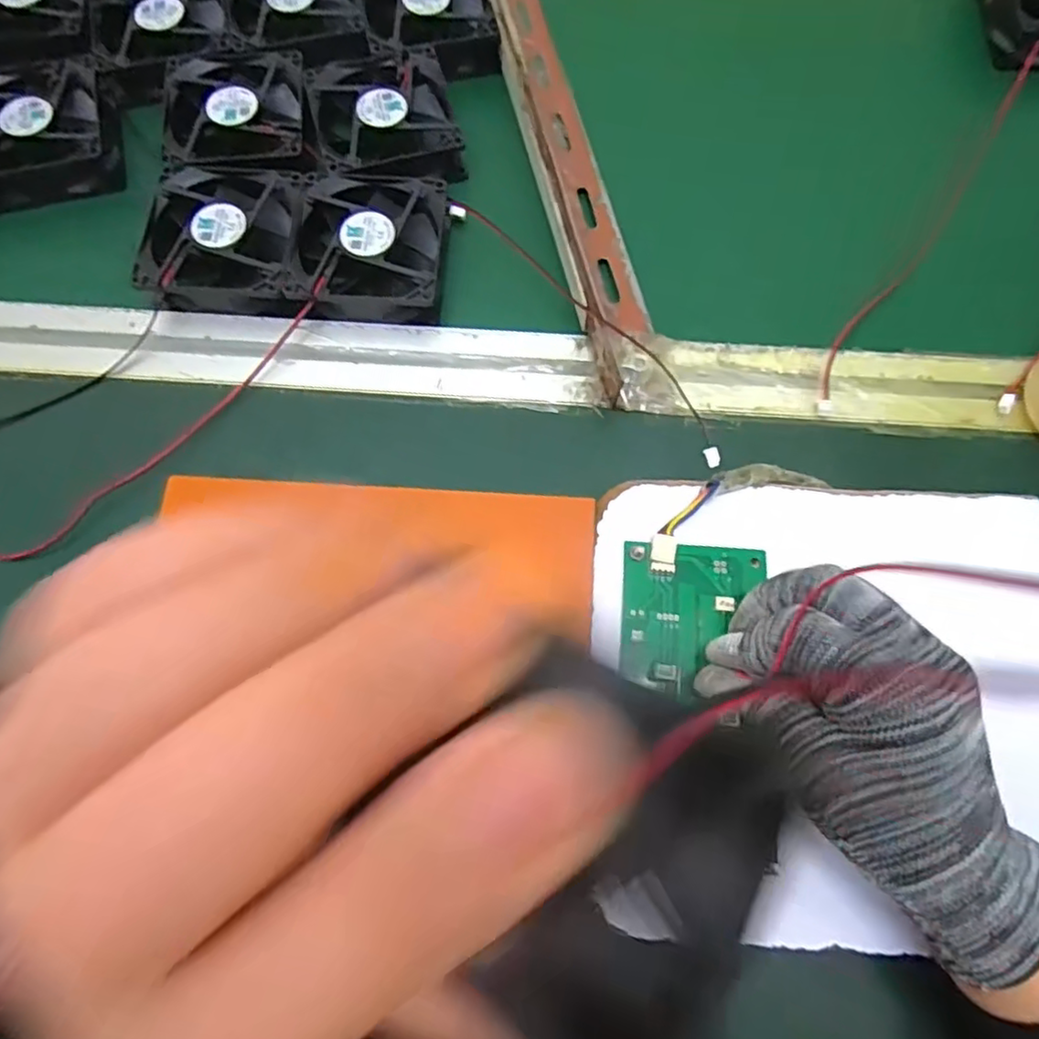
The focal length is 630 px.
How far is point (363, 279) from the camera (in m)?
0.337
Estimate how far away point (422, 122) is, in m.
0.361
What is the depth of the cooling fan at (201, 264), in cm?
35.0
